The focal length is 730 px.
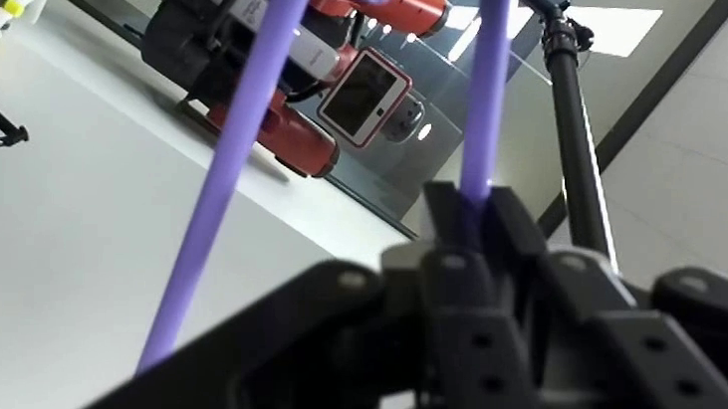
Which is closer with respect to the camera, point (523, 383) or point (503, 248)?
point (523, 383)

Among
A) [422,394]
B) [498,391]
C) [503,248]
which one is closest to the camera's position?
[498,391]

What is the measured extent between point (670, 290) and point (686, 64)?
11.309 ft

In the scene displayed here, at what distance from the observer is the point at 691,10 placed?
3.339 m

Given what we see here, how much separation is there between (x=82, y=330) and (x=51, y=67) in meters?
0.744

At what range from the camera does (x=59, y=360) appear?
209.6 centimetres

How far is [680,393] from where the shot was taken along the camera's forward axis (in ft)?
0.300

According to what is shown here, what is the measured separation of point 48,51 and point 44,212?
45.1 centimetres

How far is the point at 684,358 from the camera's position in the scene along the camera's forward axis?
9.9cm

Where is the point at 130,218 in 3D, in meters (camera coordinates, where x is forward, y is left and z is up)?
(2.005, 0.644, -0.037)

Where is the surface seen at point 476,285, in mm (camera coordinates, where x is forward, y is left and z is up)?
(124, -19, -13)

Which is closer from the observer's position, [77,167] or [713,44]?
[77,167]

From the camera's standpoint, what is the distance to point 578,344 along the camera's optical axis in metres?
0.113

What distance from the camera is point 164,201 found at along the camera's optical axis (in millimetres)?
1999

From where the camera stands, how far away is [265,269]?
2096 millimetres

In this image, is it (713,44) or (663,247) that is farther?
(713,44)

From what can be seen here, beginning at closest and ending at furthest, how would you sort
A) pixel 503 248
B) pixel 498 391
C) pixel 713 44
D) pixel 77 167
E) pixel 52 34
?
1. pixel 498 391
2. pixel 503 248
3. pixel 77 167
4. pixel 52 34
5. pixel 713 44

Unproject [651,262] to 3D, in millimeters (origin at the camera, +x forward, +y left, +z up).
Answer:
(2636, -1013, -200)

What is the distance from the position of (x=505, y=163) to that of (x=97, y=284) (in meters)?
2.383

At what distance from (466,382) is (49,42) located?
2257mm

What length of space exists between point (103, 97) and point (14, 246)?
48.9 centimetres

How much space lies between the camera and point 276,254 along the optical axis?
2089 mm

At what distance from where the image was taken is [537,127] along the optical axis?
3.809 m
